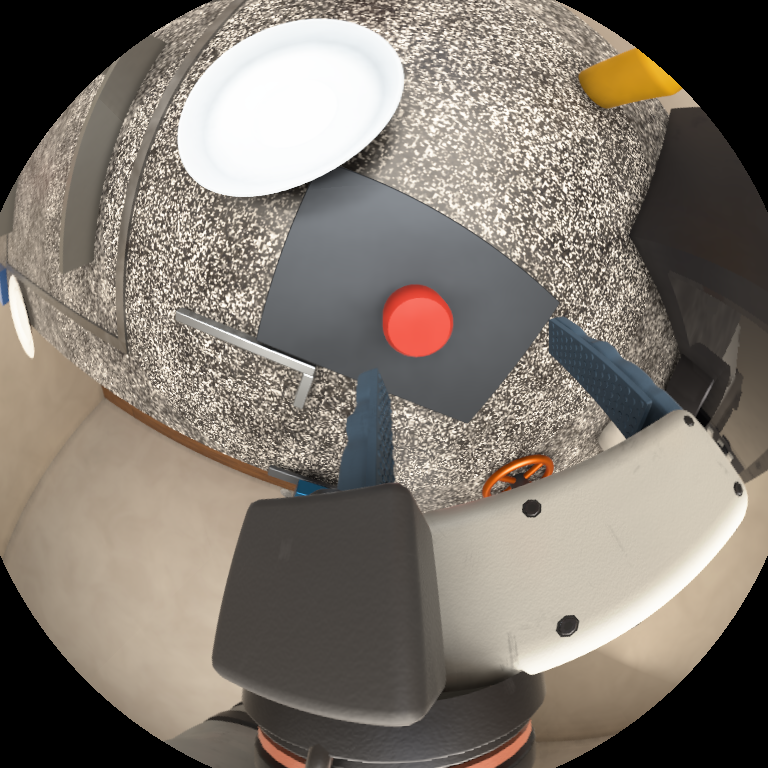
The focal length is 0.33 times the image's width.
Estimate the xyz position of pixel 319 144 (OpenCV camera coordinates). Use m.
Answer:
(-0.052, -0.191, 0.133)

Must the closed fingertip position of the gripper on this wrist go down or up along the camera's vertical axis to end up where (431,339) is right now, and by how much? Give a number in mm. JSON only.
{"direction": "up", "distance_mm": 34}

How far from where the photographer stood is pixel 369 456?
8.3cm

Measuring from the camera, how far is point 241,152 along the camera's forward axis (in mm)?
126

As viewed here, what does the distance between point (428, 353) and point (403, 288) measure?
0.056 metres

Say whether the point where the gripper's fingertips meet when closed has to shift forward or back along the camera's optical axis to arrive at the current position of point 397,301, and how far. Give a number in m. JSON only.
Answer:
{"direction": "forward", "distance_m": 0.043}

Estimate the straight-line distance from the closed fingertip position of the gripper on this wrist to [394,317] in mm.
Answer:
67

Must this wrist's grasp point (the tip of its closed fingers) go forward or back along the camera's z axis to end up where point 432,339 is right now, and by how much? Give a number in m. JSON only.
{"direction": "forward", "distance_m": 0.055}

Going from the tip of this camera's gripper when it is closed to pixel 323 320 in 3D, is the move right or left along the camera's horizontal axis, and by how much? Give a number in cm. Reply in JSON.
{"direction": "left", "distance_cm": 5.6}

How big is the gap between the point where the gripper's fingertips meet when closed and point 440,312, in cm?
8.0

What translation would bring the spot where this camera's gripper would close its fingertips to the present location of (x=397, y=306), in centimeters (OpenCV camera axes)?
(0.9, -5.6, 4.1)

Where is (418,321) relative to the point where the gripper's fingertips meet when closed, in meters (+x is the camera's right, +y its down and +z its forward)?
(0.025, -0.046, 0.046)

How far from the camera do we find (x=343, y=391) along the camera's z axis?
0.931 feet

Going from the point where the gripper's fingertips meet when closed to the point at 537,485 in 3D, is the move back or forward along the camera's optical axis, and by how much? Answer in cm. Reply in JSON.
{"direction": "back", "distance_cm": 9.1}

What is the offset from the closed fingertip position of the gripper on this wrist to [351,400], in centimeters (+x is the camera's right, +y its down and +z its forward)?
(-3.8, 2.0, 15.4)

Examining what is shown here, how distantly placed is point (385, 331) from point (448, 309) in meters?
0.051

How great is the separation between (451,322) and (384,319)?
0.052 meters

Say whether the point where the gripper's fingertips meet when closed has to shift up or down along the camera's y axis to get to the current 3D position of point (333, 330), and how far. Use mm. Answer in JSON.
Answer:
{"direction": "up", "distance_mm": 49}

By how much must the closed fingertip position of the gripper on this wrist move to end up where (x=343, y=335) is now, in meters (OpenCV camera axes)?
(-0.039, -0.044, 0.094)

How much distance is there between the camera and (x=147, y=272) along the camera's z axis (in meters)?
0.185
